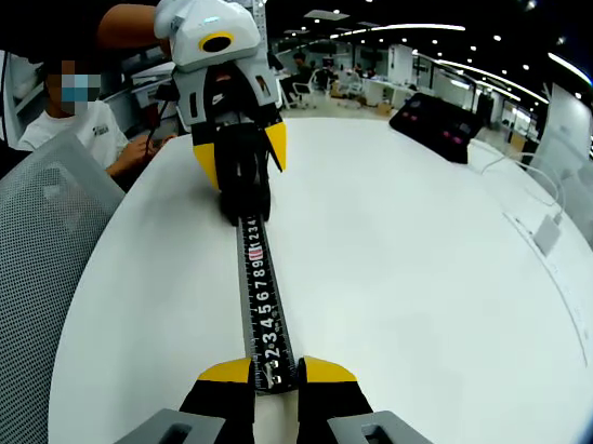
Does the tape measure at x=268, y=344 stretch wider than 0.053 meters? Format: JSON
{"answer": false}
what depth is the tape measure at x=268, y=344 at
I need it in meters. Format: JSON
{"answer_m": 0.124}
